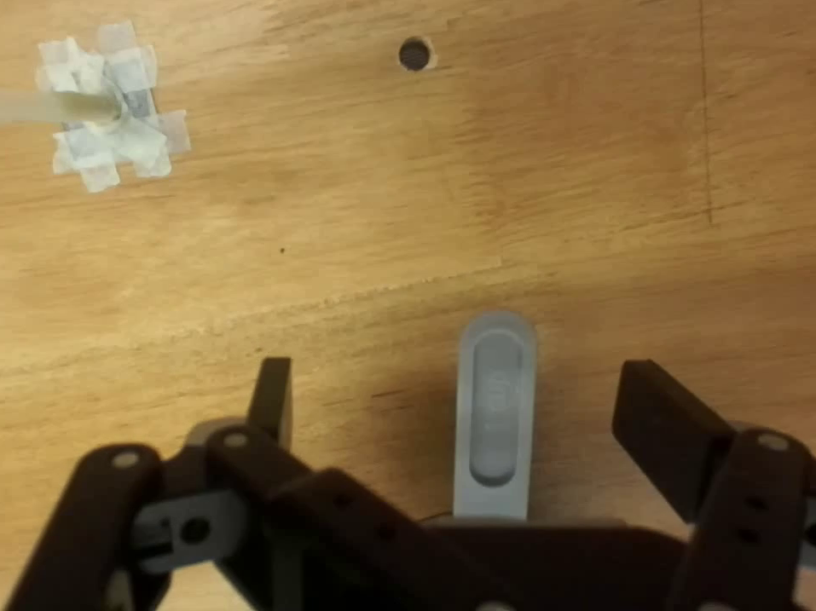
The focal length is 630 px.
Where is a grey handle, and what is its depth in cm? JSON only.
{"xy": [495, 406], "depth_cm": 15.8}
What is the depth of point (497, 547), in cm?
9.0
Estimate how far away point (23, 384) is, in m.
0.24
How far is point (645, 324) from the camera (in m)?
0.21
